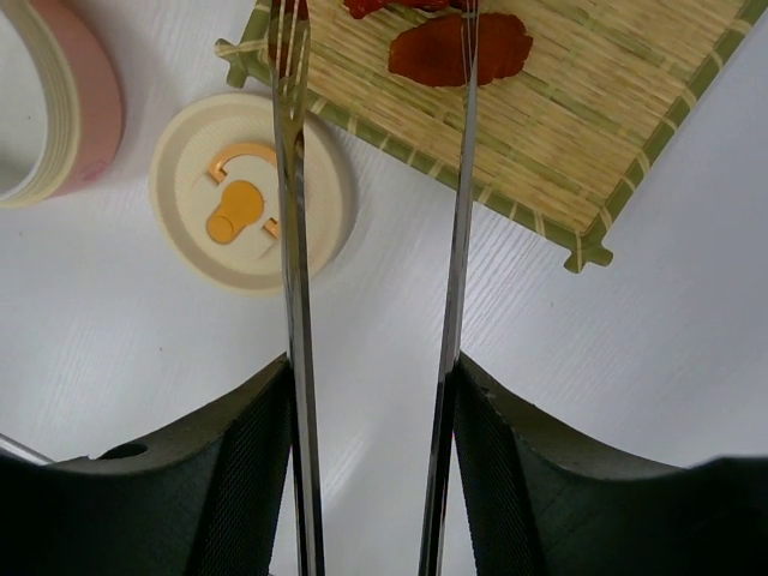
Ignoring sideways offset, the round cream plastic lid is ahead of the fingertips along the tool axis by 13.9 cm.
The left/right displacement of the round cream plastic lid relative to the tool tip is 9.1 cm left.
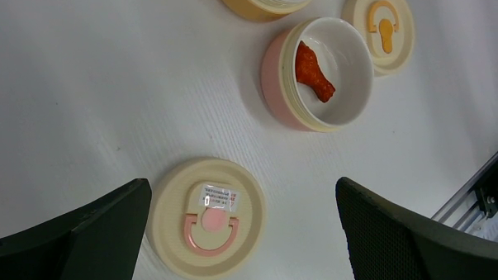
Ignoring sideways offset, the round cream plastic lid at (203,241) is ahead of the fingertips along the tool axis by 4.2 cm.
The left/right displacement of the round cream plastic lid at (203,241) relative to the tool tip is 3.3 cm left.
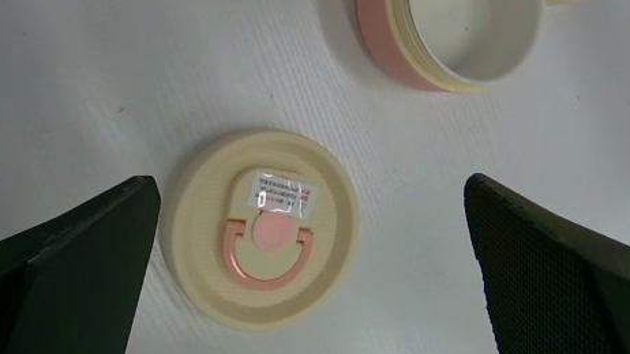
Ignoring sideways offset, the round cream plastic lid at (261,218) is ahead of the fingertips along the tool axis by 6.9 cm.
The left/right displacement of the round cream plastic lid at (261,218) relative to the tool tip is 2.5 cm left.
